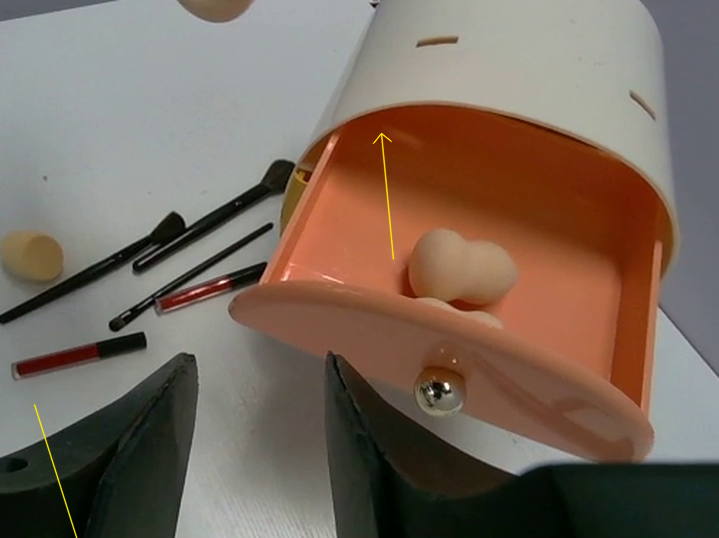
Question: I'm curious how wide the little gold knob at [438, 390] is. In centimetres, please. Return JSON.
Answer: {"value_cm": 2.2}

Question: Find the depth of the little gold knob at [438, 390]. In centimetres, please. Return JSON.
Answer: {"value_cm": 24.7}

